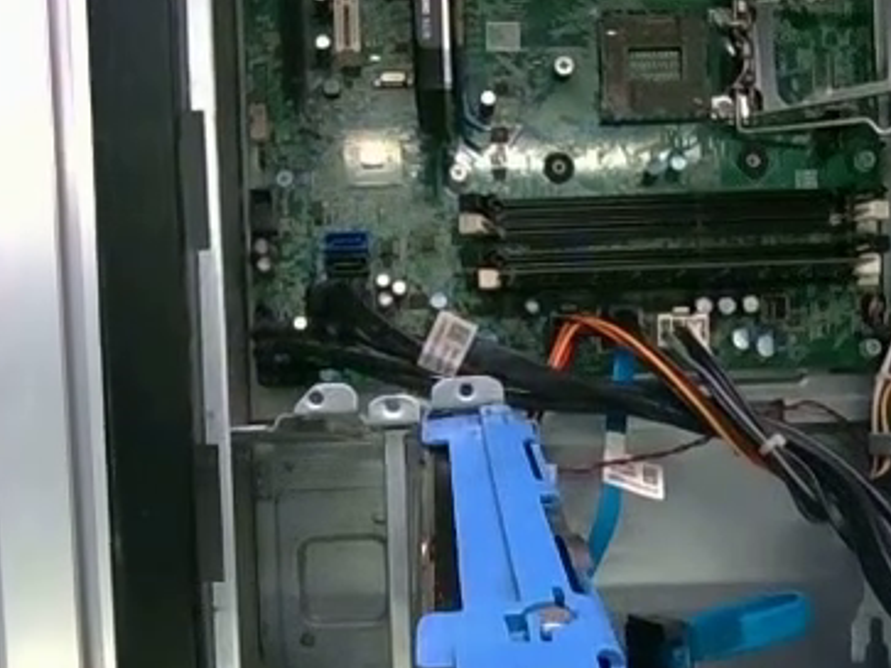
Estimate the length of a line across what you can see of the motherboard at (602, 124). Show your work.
Real size: about 23.3 cm
Endpoints: (247, 130), (868, 121)
Apparent size = sqrt((868 - 247)^2 + (130 - 121)^2) = 621 px
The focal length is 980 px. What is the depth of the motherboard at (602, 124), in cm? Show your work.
Depth = focal length * real size / apparent size = 980 * 23.3 / 621 = 36.8 cm
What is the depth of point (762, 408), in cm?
38.0
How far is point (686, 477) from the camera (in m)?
0.395
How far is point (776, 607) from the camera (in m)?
0.218
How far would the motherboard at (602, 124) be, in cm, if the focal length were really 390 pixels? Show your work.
Depth = focal length * real size / apparent size = 390 * 23.3 / 621 = 14.6 cm
